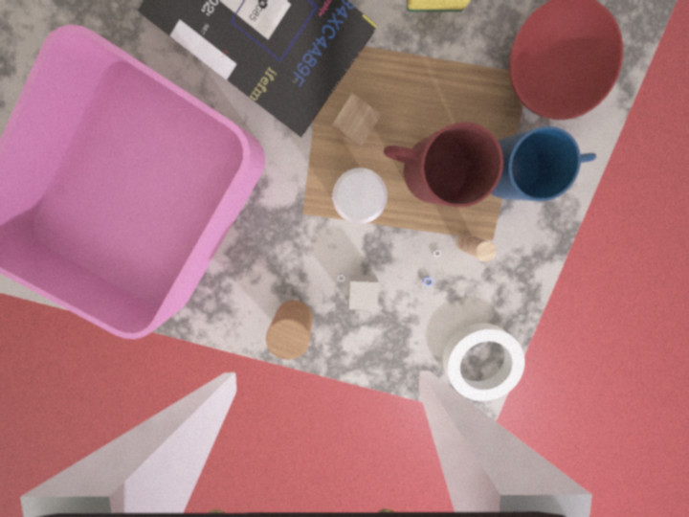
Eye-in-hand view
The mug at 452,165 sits 46 centimetres from the camera.
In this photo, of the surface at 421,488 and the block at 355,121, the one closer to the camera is the block at 355,121.
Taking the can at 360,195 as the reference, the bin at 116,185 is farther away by 12 centimetres.
